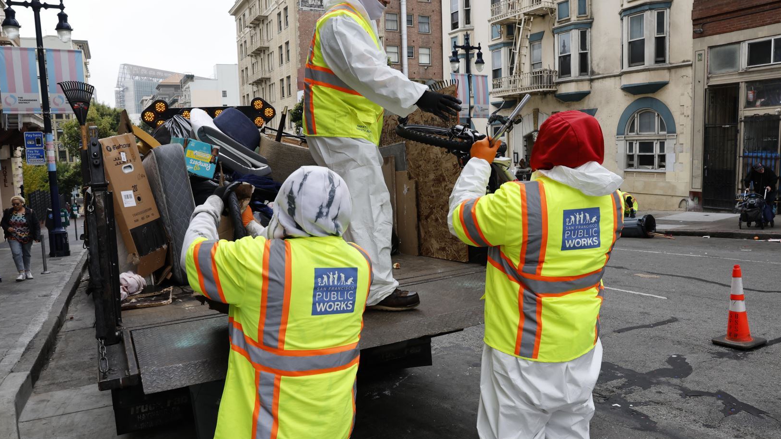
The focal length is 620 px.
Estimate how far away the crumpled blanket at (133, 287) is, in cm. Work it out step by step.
Endpoints: (125, 272), (125, 299)
Real size: about 19.3 cm
Size in the image = 299 - 272 = 27 px
Distance from the camera = focal length * real size / size in the image = 620 * 19.3 / 27 = 443.2 cm
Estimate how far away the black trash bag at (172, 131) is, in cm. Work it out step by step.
Endpoints: (152, 134), (190, 124)
Real size: about 34.8 cm
Size in the image = sqrt((190 - 152)^2 + (134 - 124)^2) = 39 px
Distance from the camera = focal length * real size / size in the image = 620 * 34.8 / 39 = 553.2 cm
